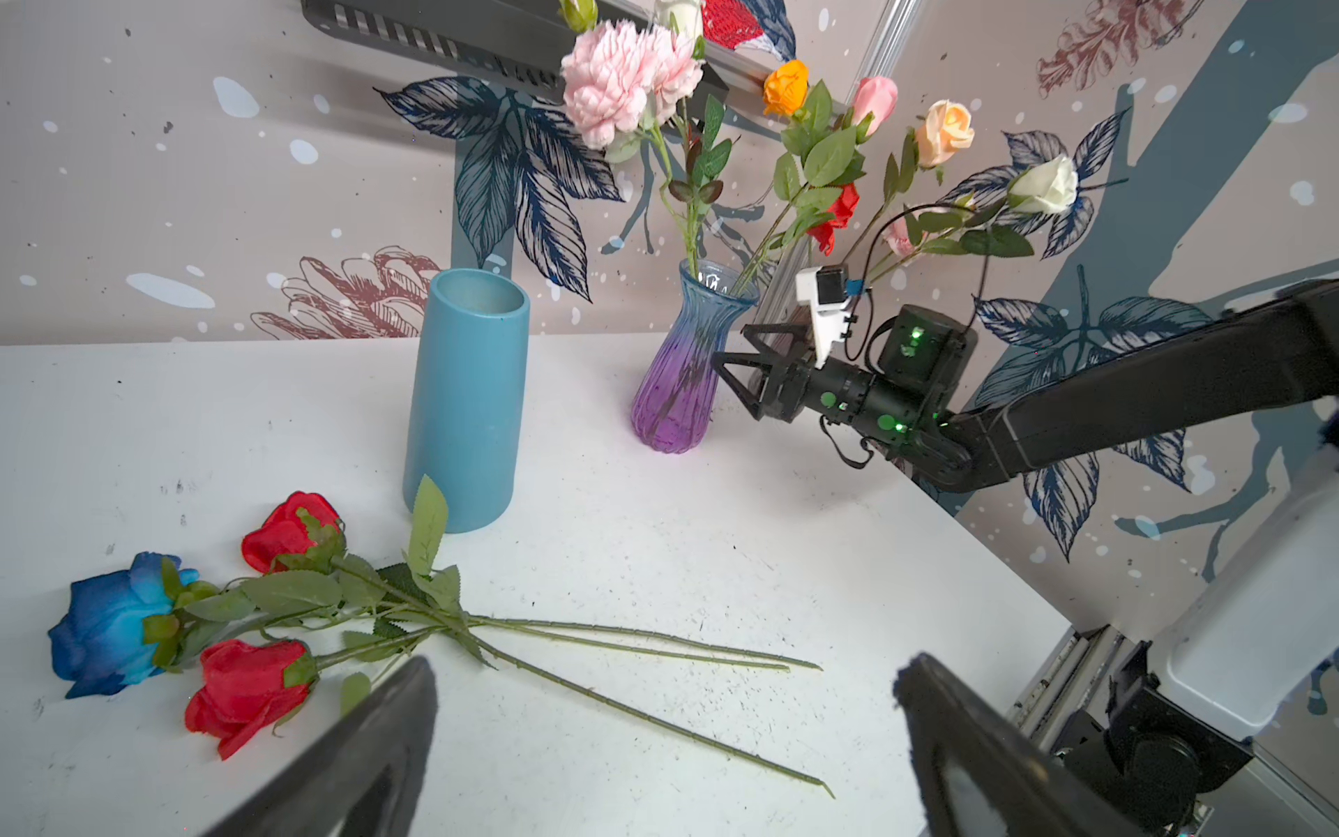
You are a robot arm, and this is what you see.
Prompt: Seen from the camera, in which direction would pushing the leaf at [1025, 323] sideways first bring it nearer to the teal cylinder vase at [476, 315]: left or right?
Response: left

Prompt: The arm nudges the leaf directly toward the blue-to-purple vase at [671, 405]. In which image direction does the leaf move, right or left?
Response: left

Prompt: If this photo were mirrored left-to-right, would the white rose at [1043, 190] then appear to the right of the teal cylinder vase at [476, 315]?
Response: no

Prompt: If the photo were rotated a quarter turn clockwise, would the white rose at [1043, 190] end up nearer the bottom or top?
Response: bottom

